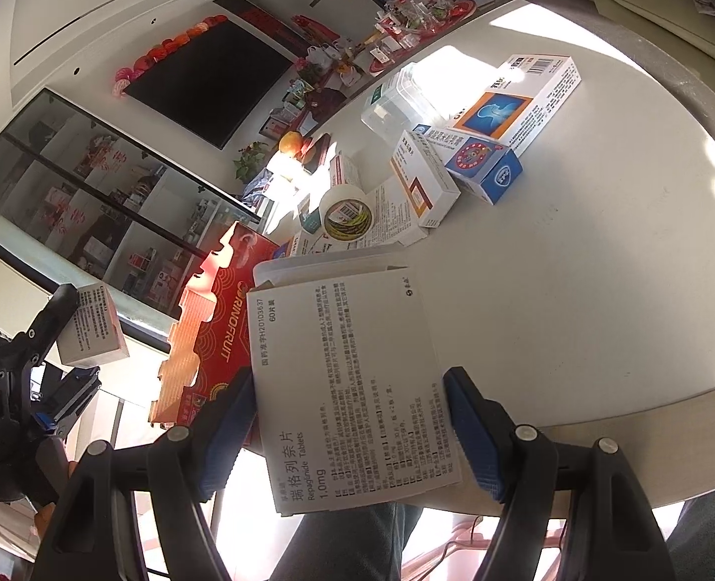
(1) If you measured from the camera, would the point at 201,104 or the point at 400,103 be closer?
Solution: The point at 400,103
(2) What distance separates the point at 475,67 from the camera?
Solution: 315 millimetres
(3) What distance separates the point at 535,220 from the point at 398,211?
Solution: 125 millimetres
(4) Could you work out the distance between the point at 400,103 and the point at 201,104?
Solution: 2610 millimetres
